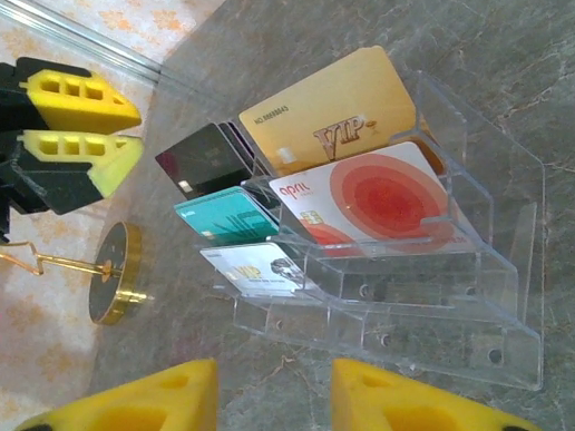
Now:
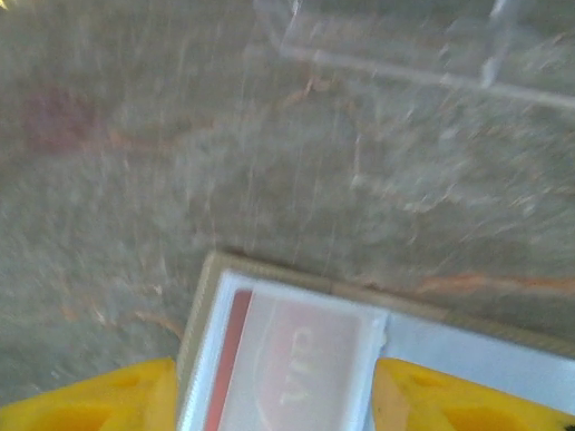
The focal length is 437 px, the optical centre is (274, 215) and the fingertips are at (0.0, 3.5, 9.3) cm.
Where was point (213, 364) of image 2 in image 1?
out of view
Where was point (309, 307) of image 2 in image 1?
out of view
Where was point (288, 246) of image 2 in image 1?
out of view
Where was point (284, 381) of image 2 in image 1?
out of view
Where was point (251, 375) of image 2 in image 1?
out of view
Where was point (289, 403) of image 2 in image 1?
out of view
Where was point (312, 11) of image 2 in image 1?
[276, 311]
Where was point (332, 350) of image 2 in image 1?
out of view
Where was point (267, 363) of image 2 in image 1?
out of view
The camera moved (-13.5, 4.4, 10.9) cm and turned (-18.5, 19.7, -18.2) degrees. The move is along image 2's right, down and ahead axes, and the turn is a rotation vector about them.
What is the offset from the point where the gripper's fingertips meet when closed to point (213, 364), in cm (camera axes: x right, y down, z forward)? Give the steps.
In image 1: out of view, so can't triangulate
Depth ≈ 18.2 cm
Right of the camera = (x - centre x) · depth / focal length = (213 - 274) · 18.2 / 437 = -2.5 cm
Down from the camera = (y - centre y) · depth / focal length = (364 - 215) · 18.2 / 437 = 6.2 cm
Offset = (right, down, depth) - fingertips = (-2.5, 6.2, 18.2) - (0.0, 3.5, 9.3) = (-2.5, 2.7, 8.9) cm
Is that point where the fingertips would close? no
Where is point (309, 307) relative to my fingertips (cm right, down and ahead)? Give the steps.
In image 1: out of view, so can't triangulate
Depth ≈ 16.6 cm
Right of the camera = (x - centre x) · depth / focal length = (309 - 274) · 16.6 / 437 = 1.3 cm
Down from the camera = (y - centre y) · depth / focal length = (307 - 215) · 16.6 / 437 = 3.5 cm
Offset = (right, down, depth) - fingertips = (1.3, 3.5, 16.6) - (0.0, 3.5, 9.3) = (1.3, 0.0, 7.3) cm
Is that point where the fingertips would close? no
